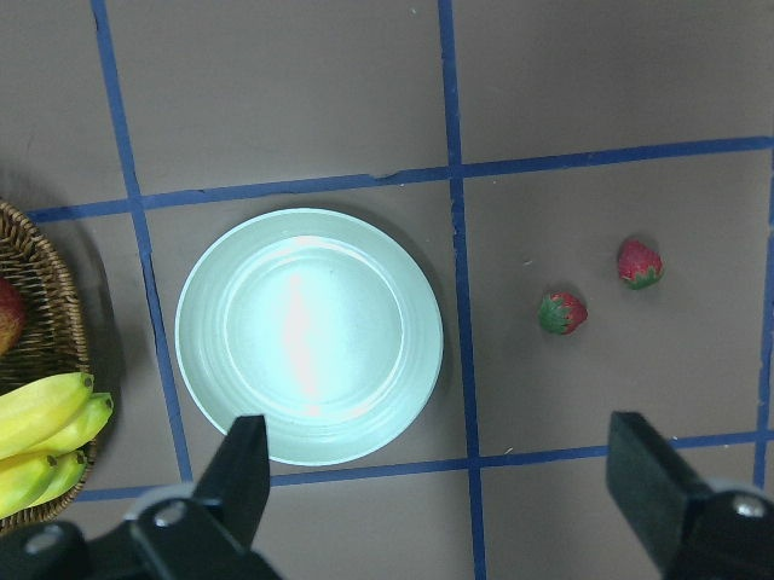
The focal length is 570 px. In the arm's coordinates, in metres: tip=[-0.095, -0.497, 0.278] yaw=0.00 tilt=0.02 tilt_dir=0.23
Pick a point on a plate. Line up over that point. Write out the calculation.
Plate: at (307, 320)
Spot straight below the gripper: (412, 271)
Error right in the image ≈ -0.080 m
Error up in the image ≈ -0.040 m
Image right, in the arm's axes = (cos(yaw), sin(yaw)) = (cos(0.00), sin(0.00)) = (1.000, 0.000)
Image up, in the arm's axes = (-sin(yaw), cos(yaw)) = (0.000, 1.000)
Move = error right * image right + error up * image up = -0.080 * (1.000, 0.000) + (-0.040) * (0.000, 1.000) = (-0.080, -0.040) m
Target = tip + move = (-0.095, -0.497) + (-0.080, -0.040) = (-0.175, -0.537) m
Length of the move = sqrt((-0.080)^2 + (-0.040)^2) = 0.089 m
Already lined up (within 0.02 m)? 0.089 >= 0.02, so no
